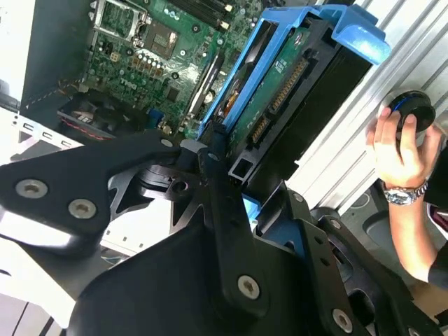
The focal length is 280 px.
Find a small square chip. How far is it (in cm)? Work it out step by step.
Position in the image: (161, 41)
Edges: (147, 33), (174, 47)
Apparent size = sqrt((174 - 147)**2 + (47 - 33)**2) = 30 px
Real size ~ 4.2 cm
Depth = focal length * real size / apparent size = 280 * 4.2 / 30 = 39.2 cm
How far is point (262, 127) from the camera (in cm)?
11.9
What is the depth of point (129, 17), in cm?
38.5
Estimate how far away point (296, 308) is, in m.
0.071
